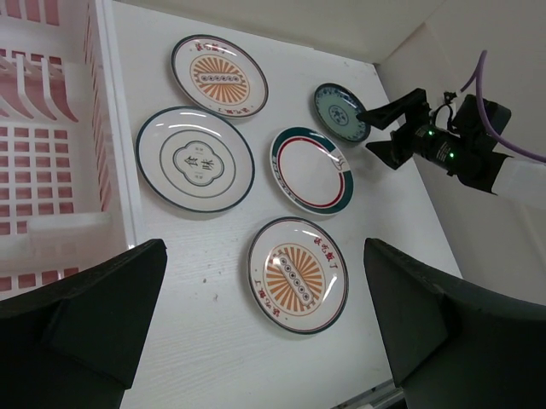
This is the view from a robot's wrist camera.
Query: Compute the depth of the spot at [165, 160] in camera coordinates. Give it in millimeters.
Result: Roughly 484 mm.
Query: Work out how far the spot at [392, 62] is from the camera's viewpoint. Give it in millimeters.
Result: Roughly 899 mm.
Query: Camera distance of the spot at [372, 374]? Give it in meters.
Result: Roughly 0.518 m.
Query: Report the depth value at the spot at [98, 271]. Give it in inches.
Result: Roughly 4.1 in.
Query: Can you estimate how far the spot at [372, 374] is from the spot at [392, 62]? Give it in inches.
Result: Roughly 30.6 in.
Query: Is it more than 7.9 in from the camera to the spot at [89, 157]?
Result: Yes.
